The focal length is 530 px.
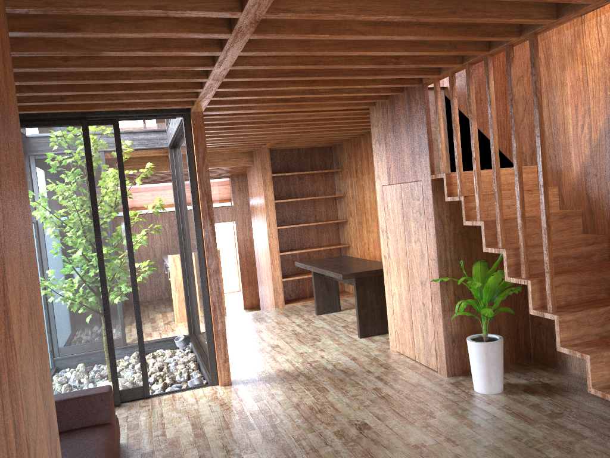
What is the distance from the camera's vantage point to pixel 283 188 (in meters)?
8.01

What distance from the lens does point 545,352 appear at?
4276mm

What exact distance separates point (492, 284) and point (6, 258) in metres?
3.31

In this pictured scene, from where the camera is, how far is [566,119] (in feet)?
12.5

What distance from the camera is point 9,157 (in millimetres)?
934

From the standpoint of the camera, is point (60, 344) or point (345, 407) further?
point (60, 344)

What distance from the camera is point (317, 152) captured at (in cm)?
816

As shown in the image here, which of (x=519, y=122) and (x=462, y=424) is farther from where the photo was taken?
(x=519, y=122)

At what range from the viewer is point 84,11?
80.8 inches

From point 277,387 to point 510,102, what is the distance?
109 inches

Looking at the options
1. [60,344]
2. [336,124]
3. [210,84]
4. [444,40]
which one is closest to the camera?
[444,40]

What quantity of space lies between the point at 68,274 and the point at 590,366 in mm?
3623

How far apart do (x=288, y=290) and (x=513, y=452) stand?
5.38 meters

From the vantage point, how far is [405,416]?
3.51 metres

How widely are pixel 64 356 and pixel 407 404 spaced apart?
104 inches

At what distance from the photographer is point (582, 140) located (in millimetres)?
3702

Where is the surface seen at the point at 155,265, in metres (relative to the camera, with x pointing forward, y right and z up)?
(9.47, -2.83, -0.60)

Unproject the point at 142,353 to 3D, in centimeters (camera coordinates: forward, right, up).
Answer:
(431, -140, -99)

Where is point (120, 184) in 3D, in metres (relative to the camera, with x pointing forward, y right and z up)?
(4.22, -1.54, 0.38)

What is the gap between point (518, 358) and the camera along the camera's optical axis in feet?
14.4

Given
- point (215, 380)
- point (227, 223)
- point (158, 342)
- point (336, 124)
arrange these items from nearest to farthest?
1. point (215, 380)
2. point (336, 124)
3. point (158, 342)
4. point (227, 223)

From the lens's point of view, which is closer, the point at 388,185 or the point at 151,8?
the point at 151,8

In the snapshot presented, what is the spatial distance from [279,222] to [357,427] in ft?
16.0
